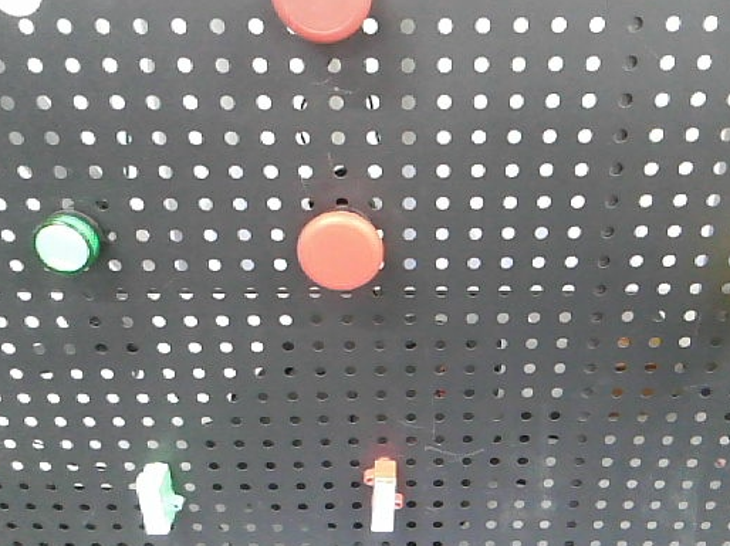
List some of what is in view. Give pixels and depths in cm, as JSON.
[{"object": "green round push button", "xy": [67, 243], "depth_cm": 32.1}, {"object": "black perforated pegboard panel", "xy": [325, 280], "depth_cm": 31.9}]
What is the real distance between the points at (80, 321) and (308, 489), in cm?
15.6
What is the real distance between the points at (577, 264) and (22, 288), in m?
0.274
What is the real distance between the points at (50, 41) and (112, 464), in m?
0.232
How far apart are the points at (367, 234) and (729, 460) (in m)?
0.250
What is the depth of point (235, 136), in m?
0.310
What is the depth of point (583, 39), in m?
0.297
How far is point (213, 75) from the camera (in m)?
0.301
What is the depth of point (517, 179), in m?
0.321
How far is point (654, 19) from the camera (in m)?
0.293
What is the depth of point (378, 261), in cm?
31.6
